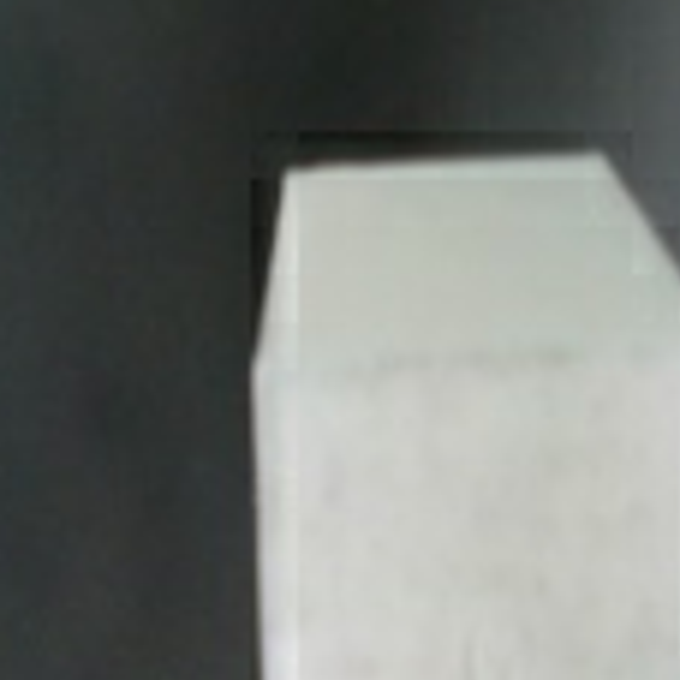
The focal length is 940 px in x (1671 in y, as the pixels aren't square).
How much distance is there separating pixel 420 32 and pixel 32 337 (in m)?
0.06

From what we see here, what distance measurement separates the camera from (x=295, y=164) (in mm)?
138

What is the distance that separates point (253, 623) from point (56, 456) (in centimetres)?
3.3

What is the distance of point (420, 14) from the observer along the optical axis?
0.13 meters

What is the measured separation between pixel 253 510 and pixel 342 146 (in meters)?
0.04

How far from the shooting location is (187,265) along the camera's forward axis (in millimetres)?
141

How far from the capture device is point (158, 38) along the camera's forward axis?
0.14 m

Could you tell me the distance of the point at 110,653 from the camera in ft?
0.50

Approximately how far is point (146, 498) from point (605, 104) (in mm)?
77

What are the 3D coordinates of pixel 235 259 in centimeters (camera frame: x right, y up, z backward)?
(-1.5, 0.7, -14.0)

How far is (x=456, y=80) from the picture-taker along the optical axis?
0.14 m

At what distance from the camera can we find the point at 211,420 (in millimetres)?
145

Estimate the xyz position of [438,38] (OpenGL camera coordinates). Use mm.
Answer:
(14, 24, -134)

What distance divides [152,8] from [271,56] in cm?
1.7

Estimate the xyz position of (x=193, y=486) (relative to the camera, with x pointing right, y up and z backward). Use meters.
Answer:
(-0.022, -0.013, -0.147)

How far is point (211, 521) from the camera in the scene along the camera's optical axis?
14.8 centimetres

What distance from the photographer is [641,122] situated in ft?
0.45
